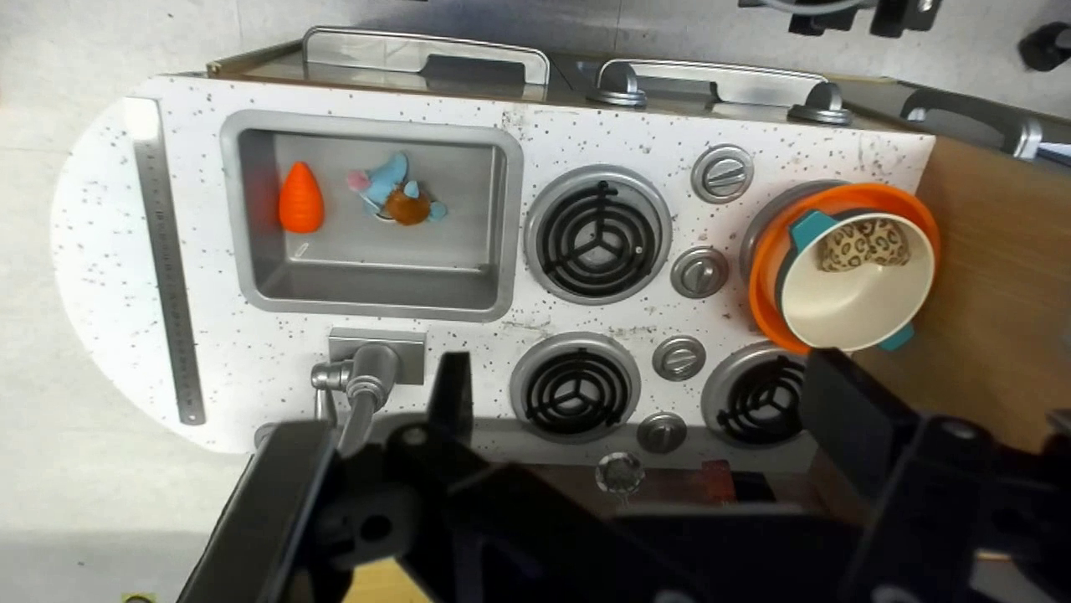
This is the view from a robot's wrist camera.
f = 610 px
What's the actual width across the orange carrot-like toy, in cm? Leave out the unit.
4.3
Could you tell me how long the orange carrot-like toy is in the real world, in cm? Leave out the unit.
7.4
Which is the far one, the orange bowl or the orange carrot-like toy?
orange carrot-like toy
how far is the cream pot near (848, 292) from the grey sink near (376, 306) in real life
In cm, please. Leave out the unit.
44.6
